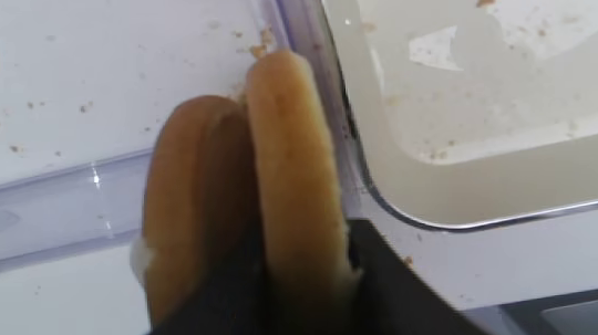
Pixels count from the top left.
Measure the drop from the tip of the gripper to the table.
Roughly 2.8 in

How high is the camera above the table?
Roughly 6.5 in

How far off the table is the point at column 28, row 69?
Roughly 0.0 in

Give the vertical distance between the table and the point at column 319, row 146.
Roughly 3.3 in

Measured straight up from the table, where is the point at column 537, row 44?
Roughly 0.0 in

